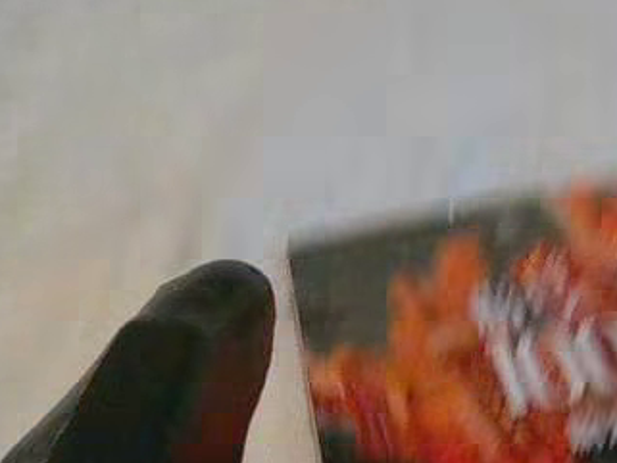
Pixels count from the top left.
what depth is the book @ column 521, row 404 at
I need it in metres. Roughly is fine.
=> About 0.21 m from the camera.
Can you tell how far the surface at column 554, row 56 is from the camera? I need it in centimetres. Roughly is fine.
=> Roughly 34 cm.
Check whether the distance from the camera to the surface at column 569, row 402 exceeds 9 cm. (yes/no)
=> yes
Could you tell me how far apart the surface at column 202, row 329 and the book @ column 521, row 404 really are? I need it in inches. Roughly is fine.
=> approx 6 in
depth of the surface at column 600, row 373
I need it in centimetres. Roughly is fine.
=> About 21 cm.
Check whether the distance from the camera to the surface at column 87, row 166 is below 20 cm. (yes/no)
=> no
